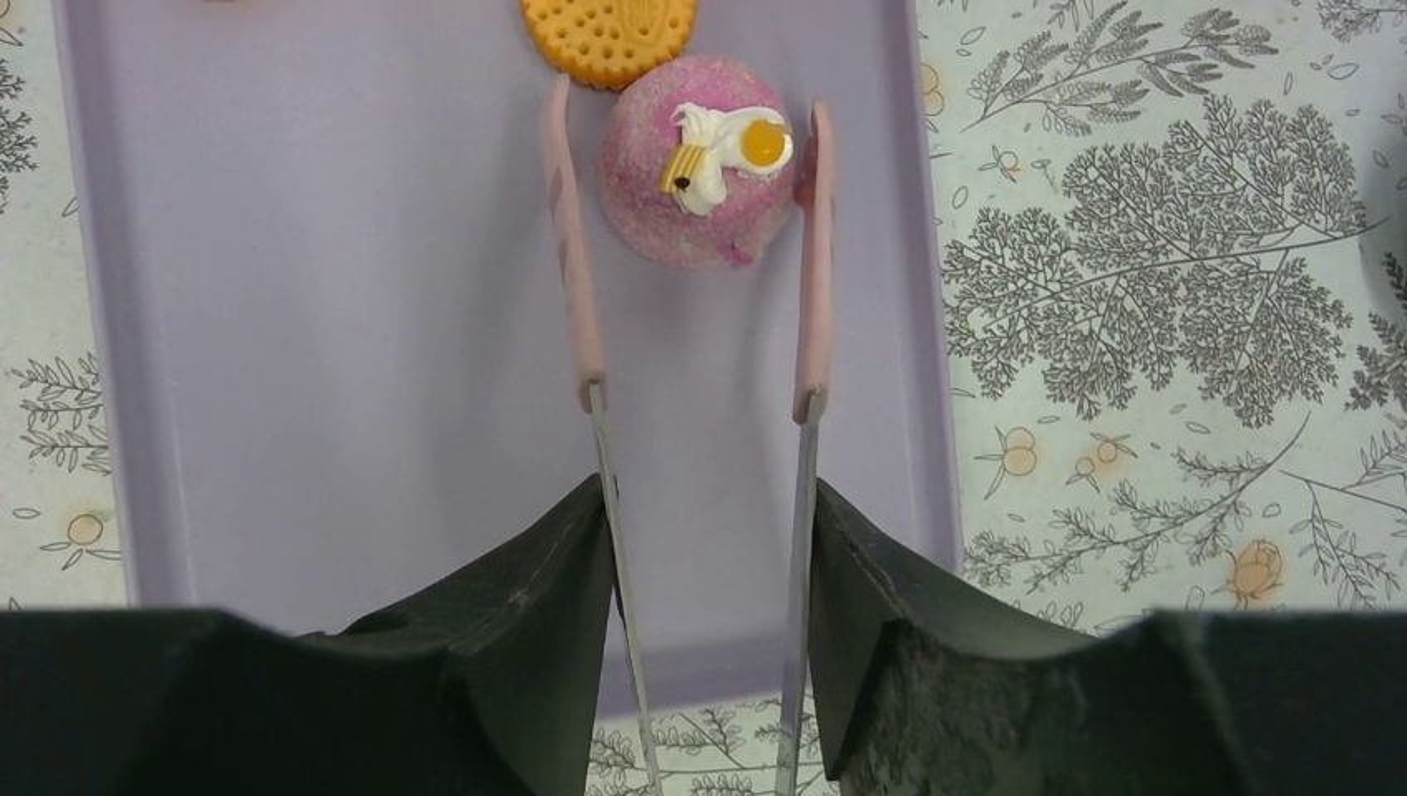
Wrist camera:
How much jaw opening does the pink cupcake require in centimetres? No need to be exact.
The pink cupcake is roughly 5cm across.
what is distance of the lilac tray to the camera
Give it in centimetres. No need to be exact.
Looking through the camera, the lilac tray is about 20cm away.
Need depth of the pink cupcake from the camera. Give it in centimetres. No need to be exact.
From the viewpoint of this photo, the pink cupcake is 17cm away.
